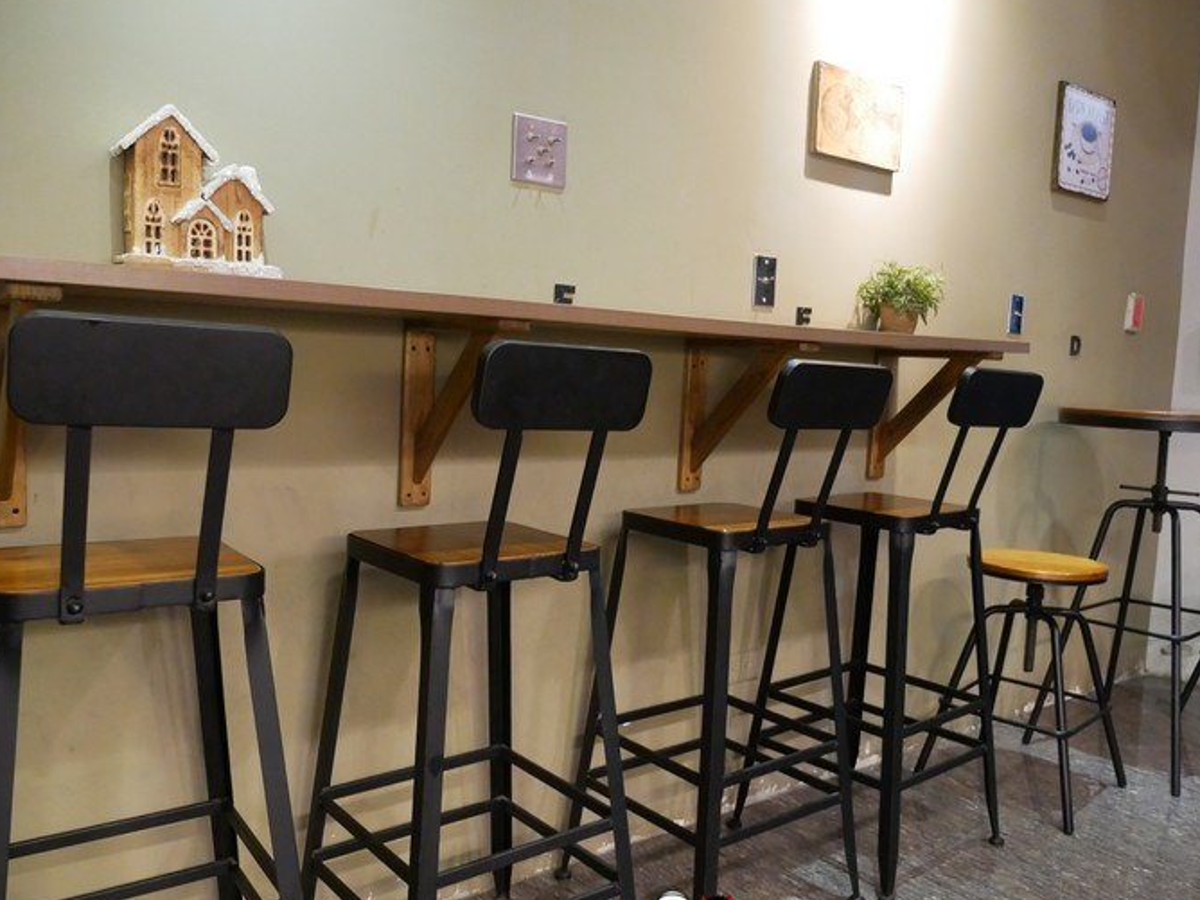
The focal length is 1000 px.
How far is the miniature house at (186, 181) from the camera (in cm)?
141.6
